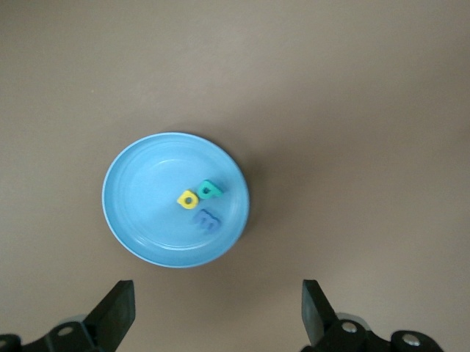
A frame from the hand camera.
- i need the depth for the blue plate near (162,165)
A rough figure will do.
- around 0.39 m
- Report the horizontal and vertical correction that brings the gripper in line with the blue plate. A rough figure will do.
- left 0.09 m, up 0.06 m
